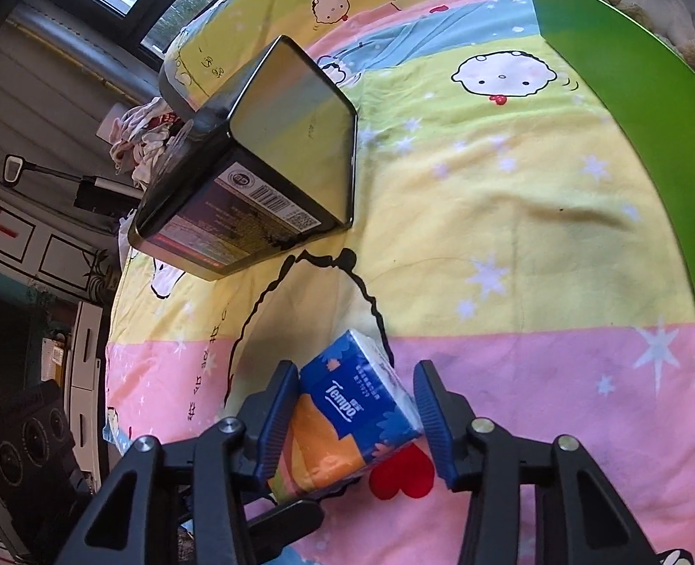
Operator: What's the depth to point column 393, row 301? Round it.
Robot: About 14 cm from the camera.
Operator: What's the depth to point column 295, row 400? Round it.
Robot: About 11 cm from the camera.
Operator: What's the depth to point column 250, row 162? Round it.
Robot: About 11 cm from the camera.
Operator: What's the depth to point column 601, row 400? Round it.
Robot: About 7 cm from the camera.
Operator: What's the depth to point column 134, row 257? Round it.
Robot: About 41 cm from the camera.
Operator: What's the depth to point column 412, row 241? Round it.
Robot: About 15 cm from the camera.
